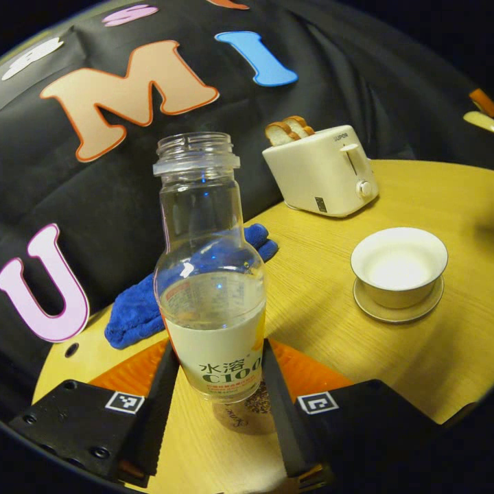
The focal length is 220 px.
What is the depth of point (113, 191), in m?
0.410
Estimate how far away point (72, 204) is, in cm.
38.5
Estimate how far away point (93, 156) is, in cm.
36.2
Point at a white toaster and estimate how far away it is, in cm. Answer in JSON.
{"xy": [321, 169], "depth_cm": 28.1}
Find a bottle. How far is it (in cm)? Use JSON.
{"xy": [208, 283], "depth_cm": 9.0}
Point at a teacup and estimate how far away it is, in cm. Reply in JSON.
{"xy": [401, 256], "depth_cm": 16.1}
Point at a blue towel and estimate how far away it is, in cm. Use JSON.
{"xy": [135, 318], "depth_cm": 30.0}
